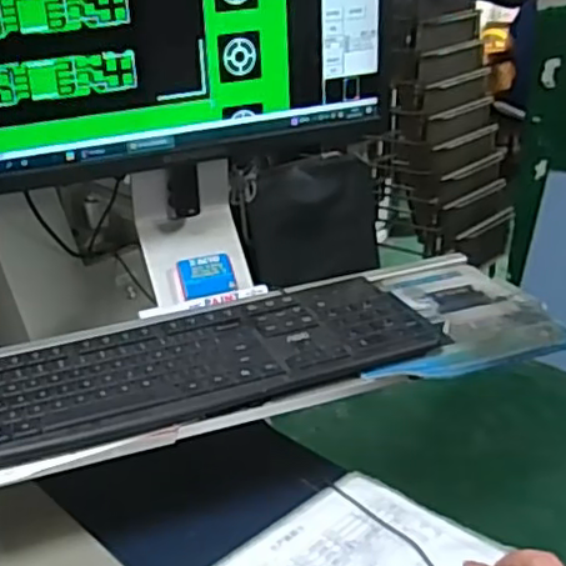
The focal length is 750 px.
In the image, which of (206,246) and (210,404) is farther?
(206,246)

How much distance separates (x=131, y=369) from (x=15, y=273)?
1.099 ft

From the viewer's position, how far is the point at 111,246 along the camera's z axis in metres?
0.994

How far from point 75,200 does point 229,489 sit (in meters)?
0.469

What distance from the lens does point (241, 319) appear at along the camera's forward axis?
72.6 cm

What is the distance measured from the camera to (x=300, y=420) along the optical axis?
7.789ft

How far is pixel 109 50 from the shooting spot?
2.250 ft

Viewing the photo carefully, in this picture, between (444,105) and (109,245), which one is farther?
(444,105)

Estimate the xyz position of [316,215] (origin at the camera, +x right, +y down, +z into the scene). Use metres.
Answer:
(0.103, -0.226, 2.633)

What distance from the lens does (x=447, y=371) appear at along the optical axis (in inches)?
27.25

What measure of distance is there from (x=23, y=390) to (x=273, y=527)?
0.246 metres

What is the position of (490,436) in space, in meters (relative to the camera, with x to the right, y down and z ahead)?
(0.590, 0.453, 2.244)

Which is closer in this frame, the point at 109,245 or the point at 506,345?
the point at 506,345

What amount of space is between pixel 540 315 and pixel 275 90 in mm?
347

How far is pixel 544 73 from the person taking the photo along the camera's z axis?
98.59 inches

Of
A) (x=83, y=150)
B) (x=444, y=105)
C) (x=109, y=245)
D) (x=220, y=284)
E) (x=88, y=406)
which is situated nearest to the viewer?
(x=88, y=406)

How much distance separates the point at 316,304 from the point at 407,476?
1.357 metres

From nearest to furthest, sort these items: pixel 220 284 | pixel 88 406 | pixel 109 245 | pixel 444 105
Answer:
pixel 88 406
pixel 220 284
pixel 109 245
pixel 444 105

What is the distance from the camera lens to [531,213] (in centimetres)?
264.3

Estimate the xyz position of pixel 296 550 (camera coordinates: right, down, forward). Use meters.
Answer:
(0.010, 0.221, 0.607)

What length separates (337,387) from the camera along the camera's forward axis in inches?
26.16

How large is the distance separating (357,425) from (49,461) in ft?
5.797

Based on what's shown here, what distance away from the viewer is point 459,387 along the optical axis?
238.6 cm
